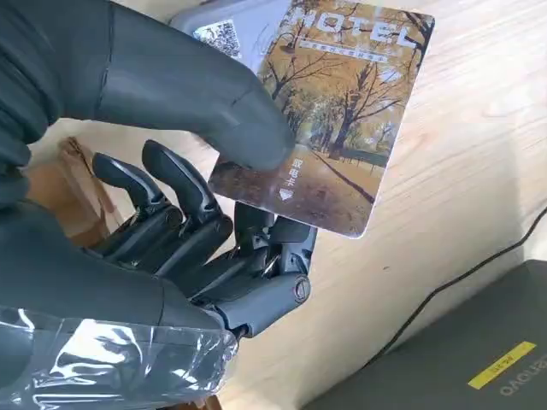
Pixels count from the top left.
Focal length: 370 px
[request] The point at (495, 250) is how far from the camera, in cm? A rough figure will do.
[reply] Around 45 centimetres
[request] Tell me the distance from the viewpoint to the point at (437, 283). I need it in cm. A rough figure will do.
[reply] Around 42 centimetres
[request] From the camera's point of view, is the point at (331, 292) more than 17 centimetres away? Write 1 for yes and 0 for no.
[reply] 1
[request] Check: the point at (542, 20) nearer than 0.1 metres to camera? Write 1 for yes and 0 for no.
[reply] 0
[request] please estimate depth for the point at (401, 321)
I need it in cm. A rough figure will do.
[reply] Around 42 centimetres
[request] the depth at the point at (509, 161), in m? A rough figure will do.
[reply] Around 0.40 metres
